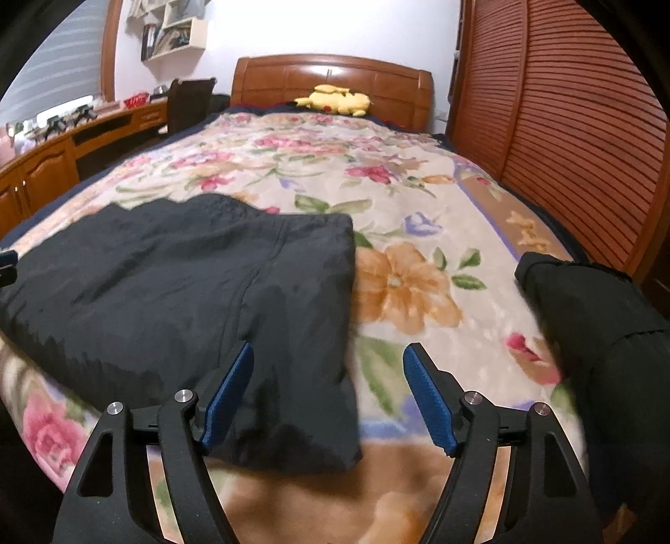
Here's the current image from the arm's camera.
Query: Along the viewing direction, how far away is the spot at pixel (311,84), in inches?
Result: 57.5
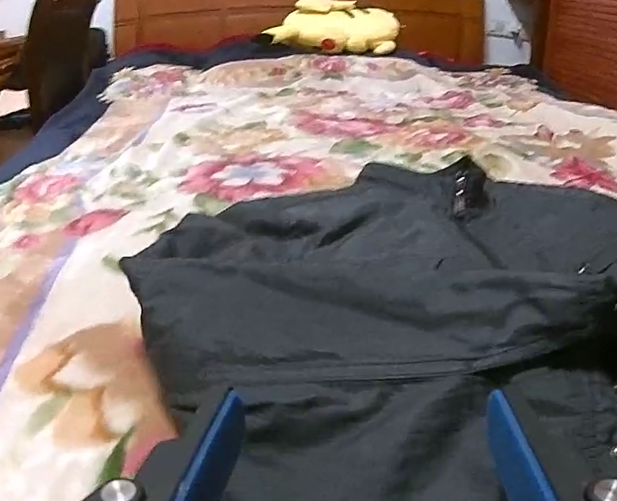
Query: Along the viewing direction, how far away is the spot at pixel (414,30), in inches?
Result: 69.9
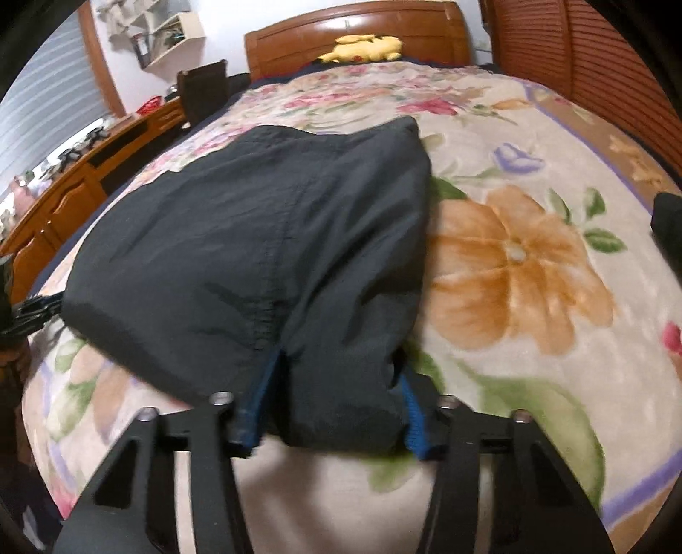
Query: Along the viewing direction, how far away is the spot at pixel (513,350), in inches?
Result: 4.2
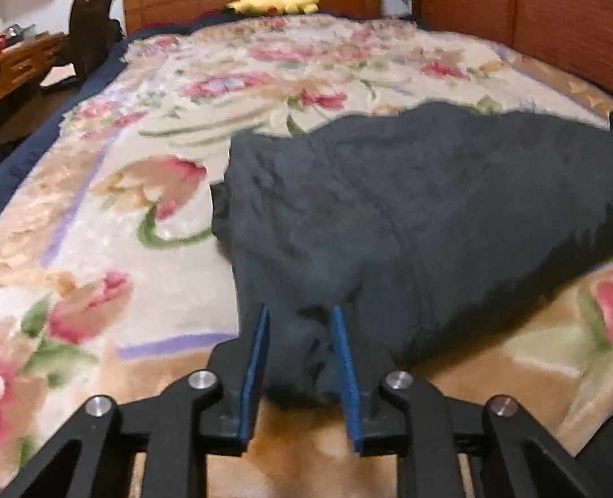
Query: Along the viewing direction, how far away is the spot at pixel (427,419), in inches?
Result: 2.6
